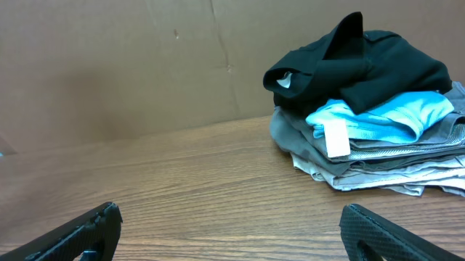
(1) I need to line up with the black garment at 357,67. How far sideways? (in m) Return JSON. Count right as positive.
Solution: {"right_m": 0.169}
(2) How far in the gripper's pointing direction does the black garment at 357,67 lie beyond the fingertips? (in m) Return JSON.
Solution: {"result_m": 0.250}
